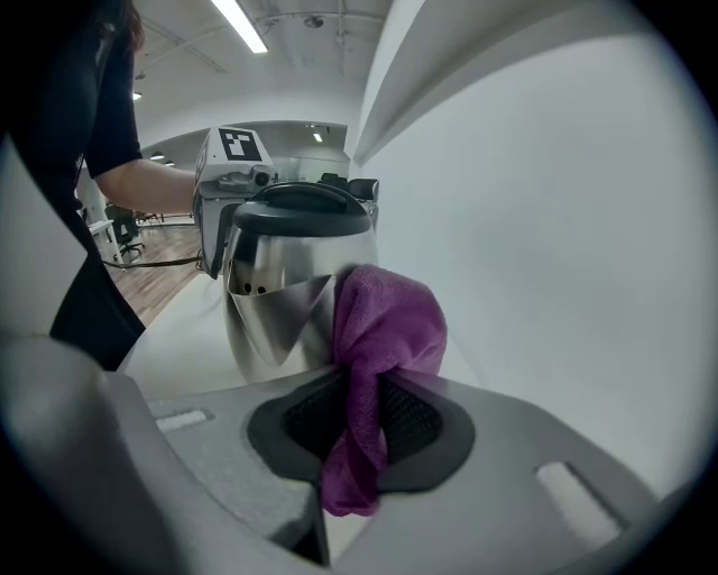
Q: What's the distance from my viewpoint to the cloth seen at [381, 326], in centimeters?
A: 10.2 cm.
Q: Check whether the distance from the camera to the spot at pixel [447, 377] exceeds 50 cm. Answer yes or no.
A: No.
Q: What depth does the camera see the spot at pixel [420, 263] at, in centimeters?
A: 55.9 cm.
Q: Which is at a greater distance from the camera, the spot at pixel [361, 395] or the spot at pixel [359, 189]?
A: The spot at pixel [359, 189].
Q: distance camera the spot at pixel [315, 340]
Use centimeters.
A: 11.3 cm.
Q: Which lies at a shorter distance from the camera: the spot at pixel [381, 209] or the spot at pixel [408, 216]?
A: The spot at pixel [408, 216].
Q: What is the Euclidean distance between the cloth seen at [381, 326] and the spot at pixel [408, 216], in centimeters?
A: 65.3 cm.
